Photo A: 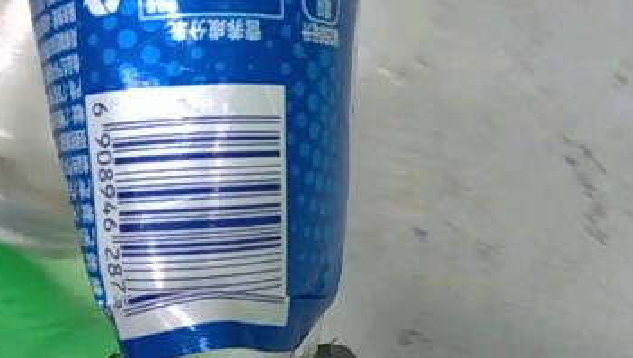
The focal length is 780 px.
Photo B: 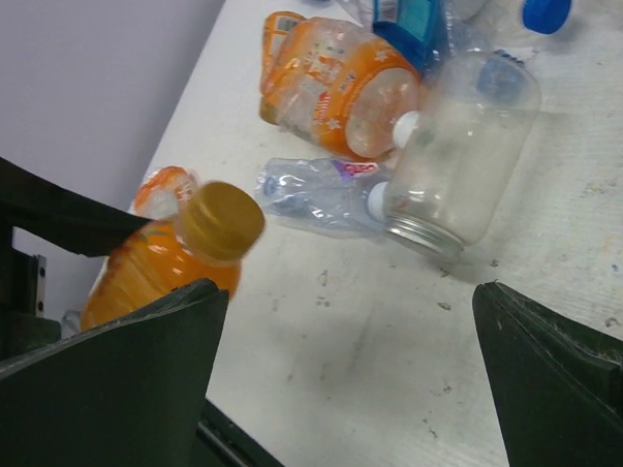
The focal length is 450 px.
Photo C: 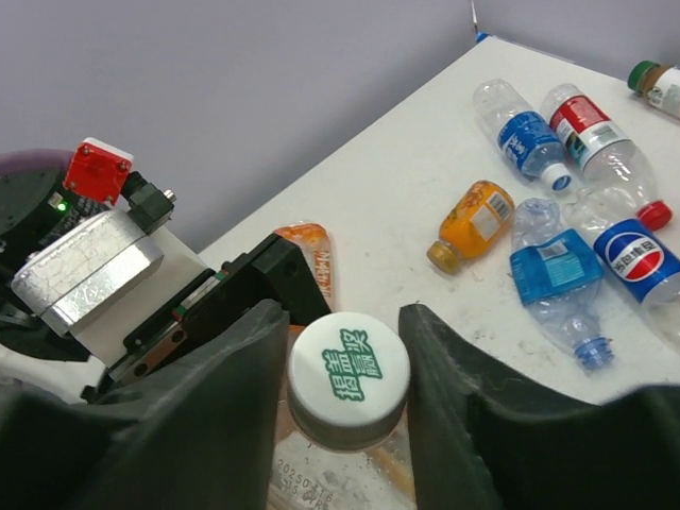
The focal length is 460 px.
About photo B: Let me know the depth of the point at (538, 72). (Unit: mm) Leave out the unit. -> 312
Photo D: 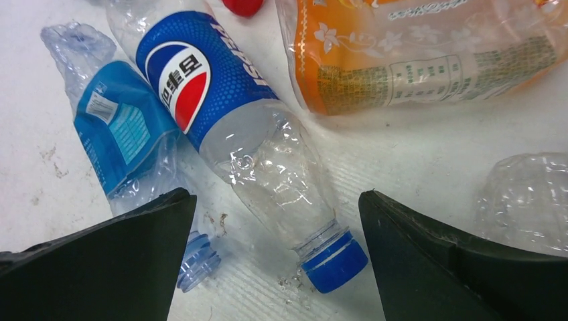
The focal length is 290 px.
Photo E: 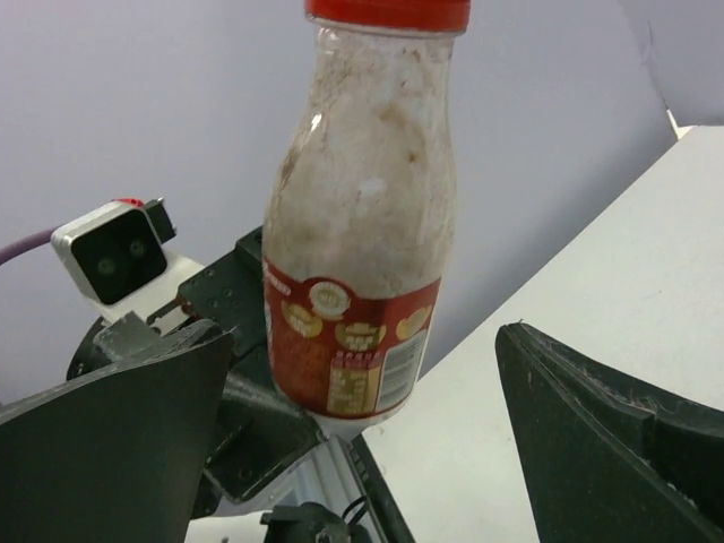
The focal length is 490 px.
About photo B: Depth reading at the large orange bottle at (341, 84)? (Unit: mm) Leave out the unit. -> 350
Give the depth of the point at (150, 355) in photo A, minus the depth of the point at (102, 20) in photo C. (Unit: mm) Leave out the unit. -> -468
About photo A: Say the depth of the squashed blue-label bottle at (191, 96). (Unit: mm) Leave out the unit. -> 88
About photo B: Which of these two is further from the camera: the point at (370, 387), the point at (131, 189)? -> point at (131, 189)
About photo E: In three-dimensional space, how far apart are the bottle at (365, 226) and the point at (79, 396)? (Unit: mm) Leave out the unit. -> 74
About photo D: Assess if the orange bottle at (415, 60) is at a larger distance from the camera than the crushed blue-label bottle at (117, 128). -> no
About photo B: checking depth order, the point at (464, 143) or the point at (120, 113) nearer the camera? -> point at (464, 143)
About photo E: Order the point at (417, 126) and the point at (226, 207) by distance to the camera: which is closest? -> point at (417, 126)
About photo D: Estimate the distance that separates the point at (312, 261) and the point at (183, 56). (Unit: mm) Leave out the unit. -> 124
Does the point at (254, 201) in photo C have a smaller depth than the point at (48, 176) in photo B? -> no
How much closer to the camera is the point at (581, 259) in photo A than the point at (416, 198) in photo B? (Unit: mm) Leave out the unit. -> 45
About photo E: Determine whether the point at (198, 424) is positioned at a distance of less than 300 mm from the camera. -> yes
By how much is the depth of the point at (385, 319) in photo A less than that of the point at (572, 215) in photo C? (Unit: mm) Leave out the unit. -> 273
